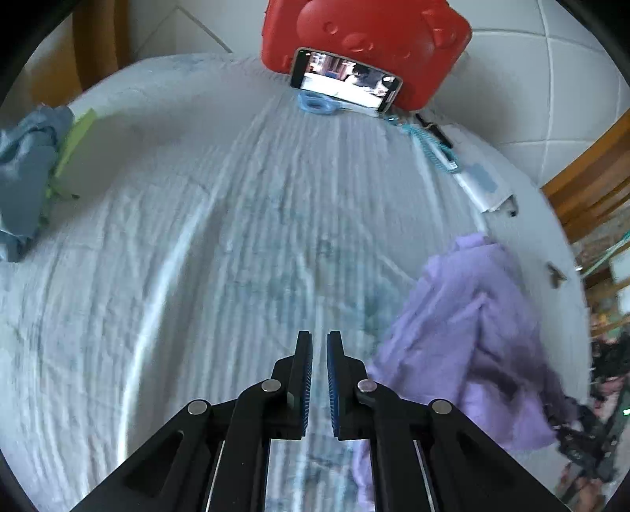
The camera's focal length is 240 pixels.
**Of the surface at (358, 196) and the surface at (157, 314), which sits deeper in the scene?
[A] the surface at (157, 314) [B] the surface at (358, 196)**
B

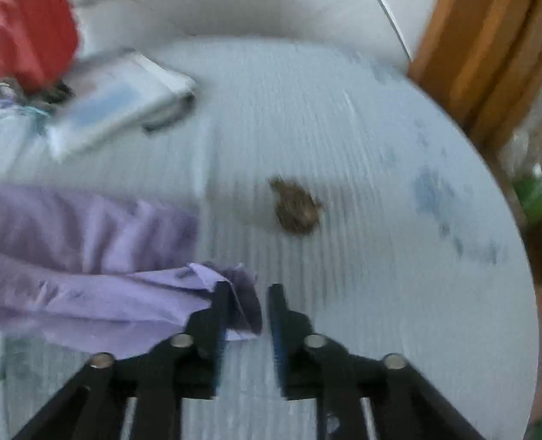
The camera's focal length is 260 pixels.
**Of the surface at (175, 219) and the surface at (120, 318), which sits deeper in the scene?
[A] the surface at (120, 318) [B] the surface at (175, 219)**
B

